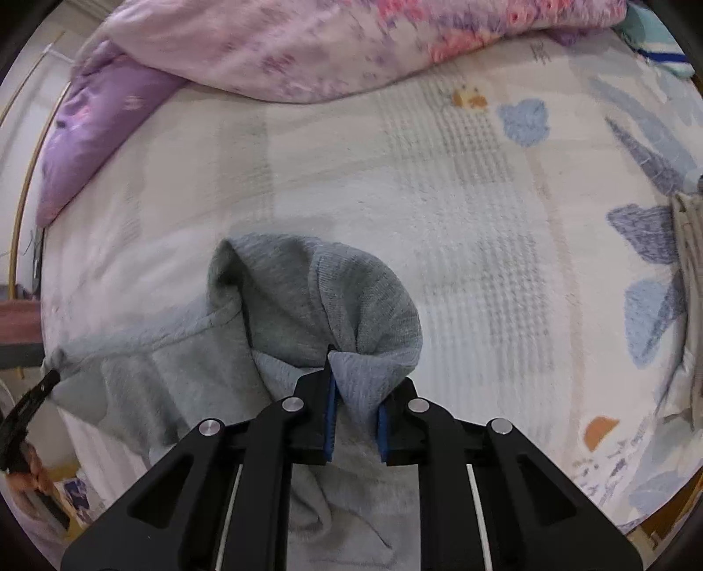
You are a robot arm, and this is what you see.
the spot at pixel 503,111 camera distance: 21.0cm.
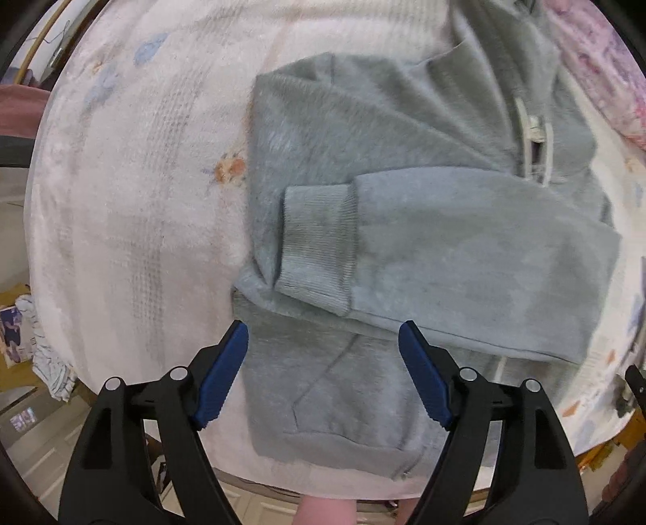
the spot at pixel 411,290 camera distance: 21.1cm.
